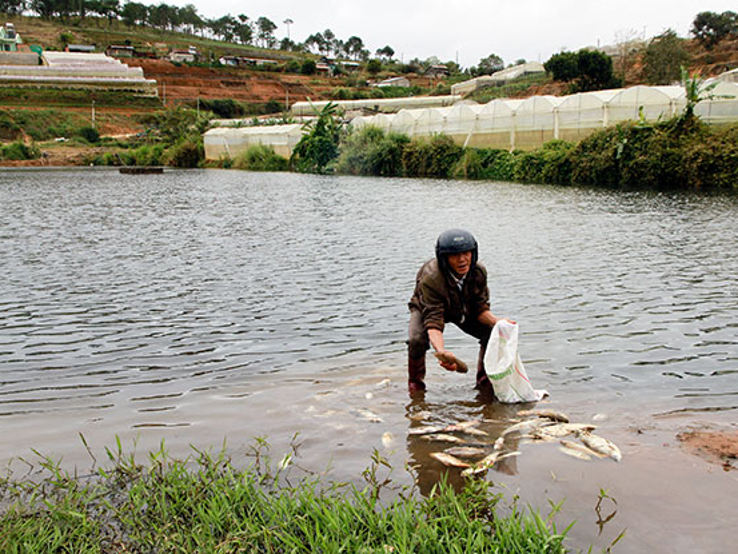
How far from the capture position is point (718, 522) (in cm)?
371

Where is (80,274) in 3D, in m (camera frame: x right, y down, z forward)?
(-5.50, -0.05, 12.57)

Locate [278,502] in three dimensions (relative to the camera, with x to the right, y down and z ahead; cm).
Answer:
(-53, 131, 381)

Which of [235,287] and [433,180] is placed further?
[433,180]

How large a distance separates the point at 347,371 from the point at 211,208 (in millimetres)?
19283

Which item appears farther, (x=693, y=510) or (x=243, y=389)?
(x=243, y=389)

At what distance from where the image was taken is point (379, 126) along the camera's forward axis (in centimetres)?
4921

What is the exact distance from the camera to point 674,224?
17332 mm

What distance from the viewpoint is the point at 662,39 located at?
60261 mm

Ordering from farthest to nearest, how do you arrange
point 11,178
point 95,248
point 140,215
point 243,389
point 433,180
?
1. point 11,178
2. point 433,180
3. point 140,215
4. point 95,248
5. point 243,389

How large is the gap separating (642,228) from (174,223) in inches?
537

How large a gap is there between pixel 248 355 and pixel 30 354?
2.56 m

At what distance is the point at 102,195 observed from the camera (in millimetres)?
31630

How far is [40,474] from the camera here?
453cm

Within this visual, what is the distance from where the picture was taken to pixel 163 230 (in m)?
18.9

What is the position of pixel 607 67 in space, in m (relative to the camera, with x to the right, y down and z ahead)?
(22.37, -19.62, 61.10)

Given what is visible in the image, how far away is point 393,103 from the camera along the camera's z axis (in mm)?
76973

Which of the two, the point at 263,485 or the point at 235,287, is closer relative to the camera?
the point at 263,485

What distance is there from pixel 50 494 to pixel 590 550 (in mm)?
3225

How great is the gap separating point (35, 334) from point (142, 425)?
12.8 feet

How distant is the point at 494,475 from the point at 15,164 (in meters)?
76.1

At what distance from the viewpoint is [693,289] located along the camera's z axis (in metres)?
10.4

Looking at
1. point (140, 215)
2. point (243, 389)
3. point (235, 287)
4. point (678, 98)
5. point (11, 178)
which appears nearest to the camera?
point (243, 389)
